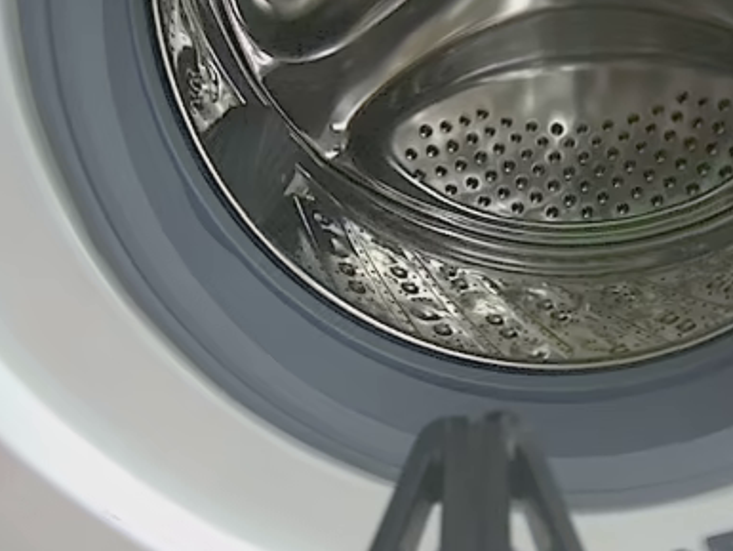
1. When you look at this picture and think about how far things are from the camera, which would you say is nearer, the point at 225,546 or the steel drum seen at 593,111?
The point at 225,546 is nearer.
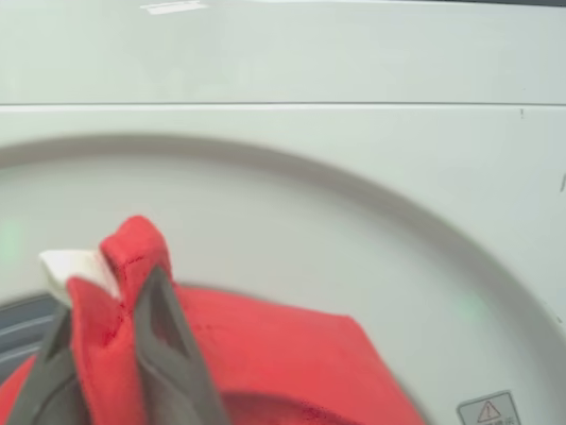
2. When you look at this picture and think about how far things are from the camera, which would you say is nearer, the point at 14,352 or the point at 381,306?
The point at 14,352 is nearer.
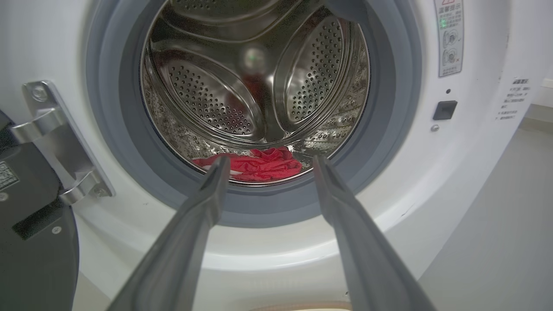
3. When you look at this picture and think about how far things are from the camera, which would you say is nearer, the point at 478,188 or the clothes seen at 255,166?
The point at 478,188 is nearer.
